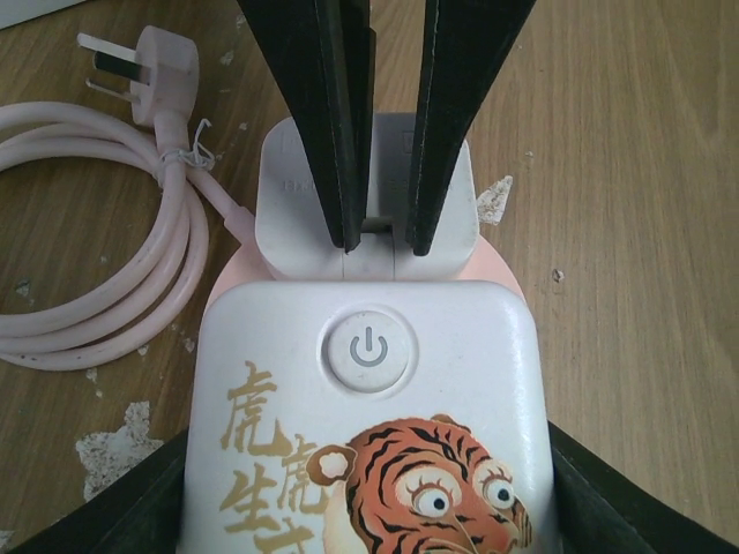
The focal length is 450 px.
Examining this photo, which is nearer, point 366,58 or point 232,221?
point 366,58

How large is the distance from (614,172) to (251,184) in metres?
0.157

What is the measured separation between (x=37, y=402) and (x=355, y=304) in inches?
5.49

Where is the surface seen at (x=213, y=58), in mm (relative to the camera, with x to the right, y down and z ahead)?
(-70, -102, 204)

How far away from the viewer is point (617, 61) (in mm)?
220

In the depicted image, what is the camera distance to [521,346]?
7.1 centimetres

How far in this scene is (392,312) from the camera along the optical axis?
0.073 m

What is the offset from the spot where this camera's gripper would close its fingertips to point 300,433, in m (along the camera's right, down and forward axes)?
(-0.011, -0.012, -0.029)

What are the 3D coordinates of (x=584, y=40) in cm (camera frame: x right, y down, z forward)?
(10.8, -12.0, 22.3)

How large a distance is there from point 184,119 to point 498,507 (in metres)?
0.171

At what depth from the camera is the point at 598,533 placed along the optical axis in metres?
0.060

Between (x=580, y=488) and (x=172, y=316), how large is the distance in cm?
14.0

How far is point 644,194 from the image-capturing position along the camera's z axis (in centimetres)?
19.5

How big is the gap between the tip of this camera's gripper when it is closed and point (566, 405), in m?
0.098

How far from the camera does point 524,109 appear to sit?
0.676 feet

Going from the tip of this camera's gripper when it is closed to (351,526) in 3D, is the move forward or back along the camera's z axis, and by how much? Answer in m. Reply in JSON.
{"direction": "back", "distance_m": 0.033}

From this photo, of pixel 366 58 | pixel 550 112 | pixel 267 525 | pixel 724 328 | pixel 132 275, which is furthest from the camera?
pixel 550 112

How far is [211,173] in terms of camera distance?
185 mm

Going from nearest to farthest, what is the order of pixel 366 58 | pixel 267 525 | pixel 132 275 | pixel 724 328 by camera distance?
pixel 267 525, pixel 366 58, pixel 132 275, pixel 724 328

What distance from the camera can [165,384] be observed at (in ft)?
0.511

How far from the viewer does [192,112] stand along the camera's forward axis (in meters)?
0.194

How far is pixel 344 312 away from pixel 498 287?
26mm

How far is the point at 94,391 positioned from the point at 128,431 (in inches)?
0.74

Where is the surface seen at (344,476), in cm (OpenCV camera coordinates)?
(-0.3, 2.8, 6.4)

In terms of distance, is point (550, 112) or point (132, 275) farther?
point (550, 112)

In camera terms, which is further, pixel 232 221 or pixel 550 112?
pixel 550 112

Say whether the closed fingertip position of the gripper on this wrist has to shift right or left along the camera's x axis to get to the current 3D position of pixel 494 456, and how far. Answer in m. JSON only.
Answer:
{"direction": "right", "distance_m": 0.018}
